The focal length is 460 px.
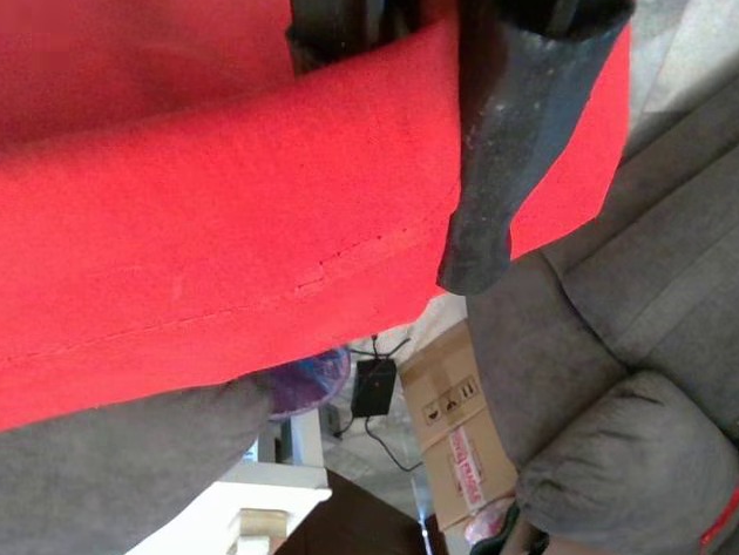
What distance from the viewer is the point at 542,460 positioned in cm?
66.1

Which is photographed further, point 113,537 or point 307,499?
point 307,499

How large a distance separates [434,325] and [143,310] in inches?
44.39

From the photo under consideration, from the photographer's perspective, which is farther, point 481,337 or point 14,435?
point 481,337

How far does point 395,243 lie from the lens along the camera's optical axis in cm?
6.8

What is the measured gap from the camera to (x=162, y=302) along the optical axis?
2.59 inches

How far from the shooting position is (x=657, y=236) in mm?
689

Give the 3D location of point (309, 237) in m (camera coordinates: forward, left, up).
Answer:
(0.063, 0.008, 0.005)

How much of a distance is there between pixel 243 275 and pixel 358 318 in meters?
0.040

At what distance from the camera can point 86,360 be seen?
7.8cm

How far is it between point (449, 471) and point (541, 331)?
422 millimetres

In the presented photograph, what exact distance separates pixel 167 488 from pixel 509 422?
0.544m

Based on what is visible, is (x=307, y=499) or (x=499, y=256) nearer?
(x=499, y=256)

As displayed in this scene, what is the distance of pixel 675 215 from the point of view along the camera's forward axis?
2.251 feet

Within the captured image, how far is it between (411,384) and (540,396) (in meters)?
0.489

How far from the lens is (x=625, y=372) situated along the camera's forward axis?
67.1 cm

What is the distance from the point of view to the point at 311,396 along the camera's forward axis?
0.862 metres

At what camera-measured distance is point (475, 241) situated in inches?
2.84

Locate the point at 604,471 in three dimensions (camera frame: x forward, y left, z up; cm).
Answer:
(60.7, -31.4, -25.9)

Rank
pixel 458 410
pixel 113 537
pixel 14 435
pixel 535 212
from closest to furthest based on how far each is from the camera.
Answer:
pixel 535 212, pixel 14 435, pixel 113 537, pixel 458 410

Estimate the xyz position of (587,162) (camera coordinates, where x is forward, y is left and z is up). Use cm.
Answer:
(9.2, -4.4, 2.3)

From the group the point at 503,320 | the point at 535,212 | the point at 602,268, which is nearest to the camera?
the point at 535,212

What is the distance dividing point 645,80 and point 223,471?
924mm
